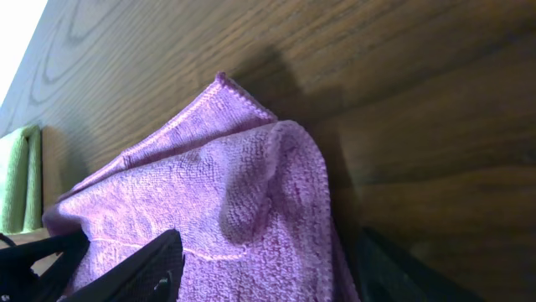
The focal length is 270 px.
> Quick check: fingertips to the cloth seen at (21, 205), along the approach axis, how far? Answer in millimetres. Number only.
225
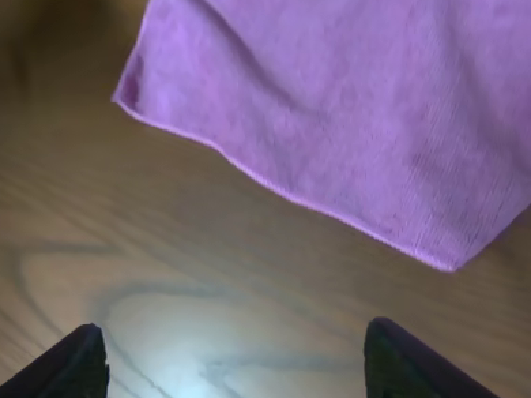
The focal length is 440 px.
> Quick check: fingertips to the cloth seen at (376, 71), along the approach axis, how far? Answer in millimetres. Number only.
212
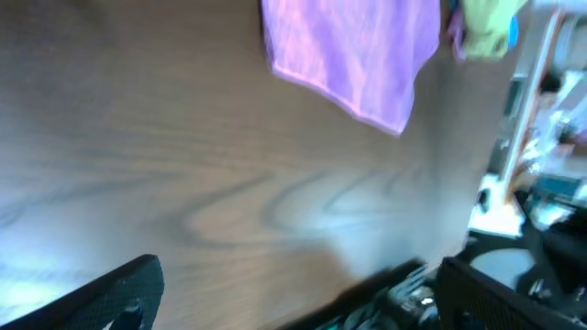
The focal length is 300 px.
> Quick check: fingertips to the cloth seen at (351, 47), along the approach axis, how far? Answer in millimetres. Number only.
270
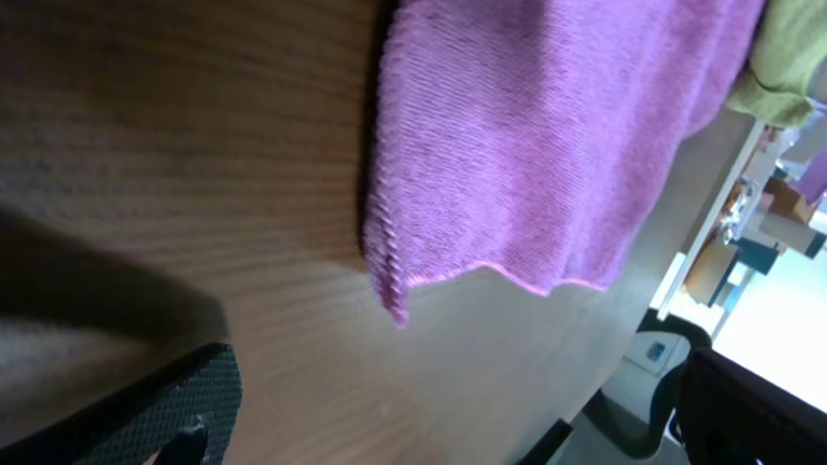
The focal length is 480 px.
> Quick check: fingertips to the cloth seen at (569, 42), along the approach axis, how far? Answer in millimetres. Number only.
68
